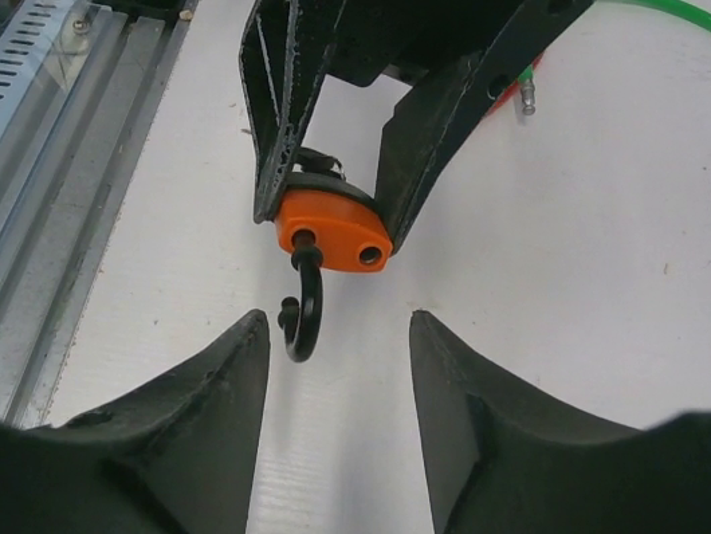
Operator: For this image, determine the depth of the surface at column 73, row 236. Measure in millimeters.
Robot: about 311 millimeters
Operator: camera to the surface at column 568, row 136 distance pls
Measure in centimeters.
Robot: about 42.0 centimeters
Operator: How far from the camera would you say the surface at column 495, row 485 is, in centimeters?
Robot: about 6.9 centimeters
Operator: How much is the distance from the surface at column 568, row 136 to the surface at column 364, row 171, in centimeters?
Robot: about 17.7 centimeters
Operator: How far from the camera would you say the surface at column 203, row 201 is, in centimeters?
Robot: about 33.5 centimeters
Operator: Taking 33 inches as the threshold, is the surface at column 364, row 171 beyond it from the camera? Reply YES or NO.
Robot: NO
